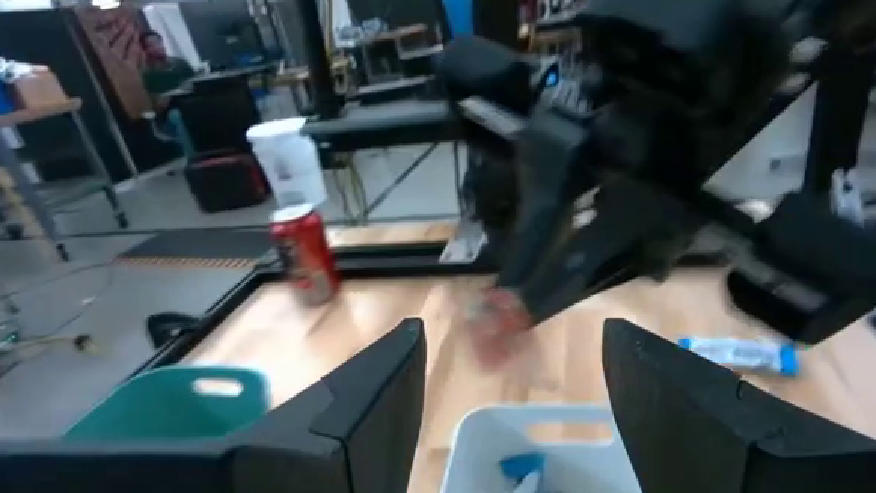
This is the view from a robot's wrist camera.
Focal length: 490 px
[request] The teal bin at (181, 401) doesn't move. Which way, right or left, does the white bin at (590, 474) need to travel in the image to reach it?
[reply] Left.
[request] do the fingertips undershoot the white bin at (590, 474) when the gripper goes 40cm forward?
[reply] No.
